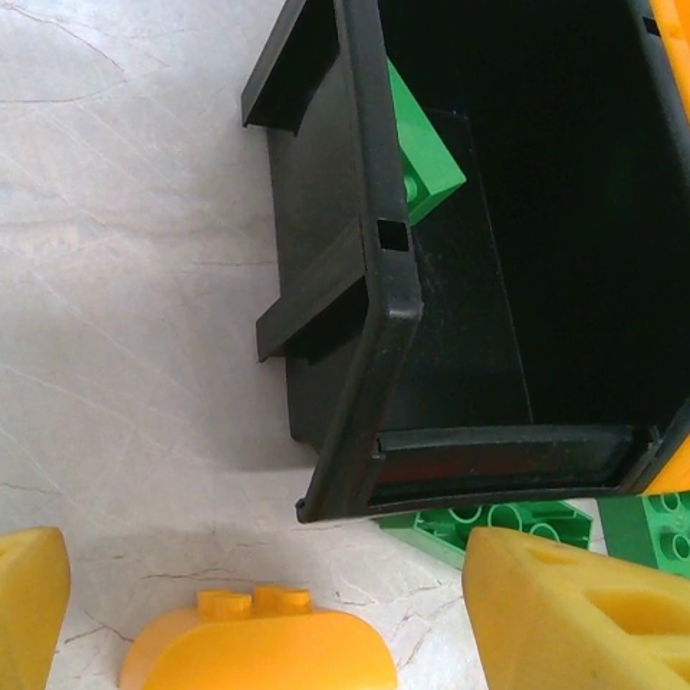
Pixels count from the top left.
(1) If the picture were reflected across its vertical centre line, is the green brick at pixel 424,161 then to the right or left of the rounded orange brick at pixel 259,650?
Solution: left
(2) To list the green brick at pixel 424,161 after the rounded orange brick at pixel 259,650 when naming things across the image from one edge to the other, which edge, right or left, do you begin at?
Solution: left
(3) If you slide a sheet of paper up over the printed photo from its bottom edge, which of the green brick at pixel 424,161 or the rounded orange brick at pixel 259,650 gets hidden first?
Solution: the rounded orange brick
